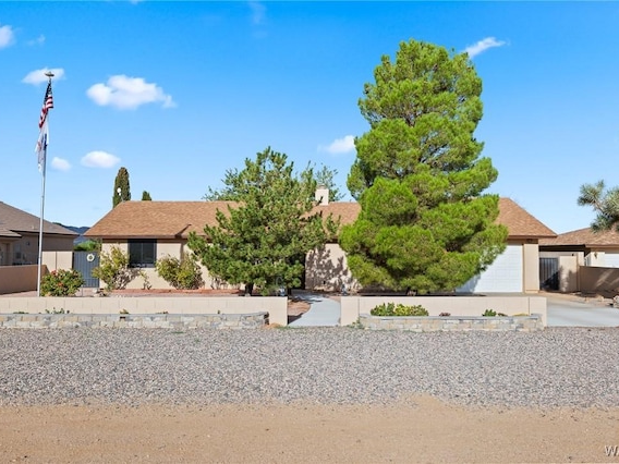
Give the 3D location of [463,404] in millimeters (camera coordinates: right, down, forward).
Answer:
(2148, 2405, 6717)

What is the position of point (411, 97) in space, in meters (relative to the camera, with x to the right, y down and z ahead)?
(3.07, -4.05, 14.54)

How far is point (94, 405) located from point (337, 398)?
3.33 metres

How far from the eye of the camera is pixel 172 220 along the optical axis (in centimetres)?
2317

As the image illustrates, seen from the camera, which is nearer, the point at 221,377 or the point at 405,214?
the point at 221,377

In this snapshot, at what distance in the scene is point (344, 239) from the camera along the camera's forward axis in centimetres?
1455

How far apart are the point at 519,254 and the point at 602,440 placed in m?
17.4

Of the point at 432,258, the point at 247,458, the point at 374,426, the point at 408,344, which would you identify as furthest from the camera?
the point at 432,258

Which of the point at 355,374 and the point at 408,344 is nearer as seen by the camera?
the point at 355,374

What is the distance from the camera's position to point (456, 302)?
12.9m

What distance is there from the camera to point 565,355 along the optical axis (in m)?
9.63

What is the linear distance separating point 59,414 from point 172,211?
18.7 meters

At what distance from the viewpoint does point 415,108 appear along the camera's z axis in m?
14.8

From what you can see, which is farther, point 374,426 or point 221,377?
point 221,377

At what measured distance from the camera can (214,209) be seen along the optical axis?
983 inches

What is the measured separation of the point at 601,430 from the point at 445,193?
9276mm

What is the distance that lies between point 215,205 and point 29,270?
29.5 feet

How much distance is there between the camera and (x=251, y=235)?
14.8 meters

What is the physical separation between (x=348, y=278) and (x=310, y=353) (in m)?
12.2

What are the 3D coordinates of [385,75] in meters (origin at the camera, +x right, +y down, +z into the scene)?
(2.42, -4.99, 15.42)

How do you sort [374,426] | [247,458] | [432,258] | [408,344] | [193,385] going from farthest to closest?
[432,258], [408,344], [193,385], [374,426], [247,458]

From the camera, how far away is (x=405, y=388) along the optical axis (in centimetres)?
743

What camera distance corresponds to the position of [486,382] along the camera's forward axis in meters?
7.70
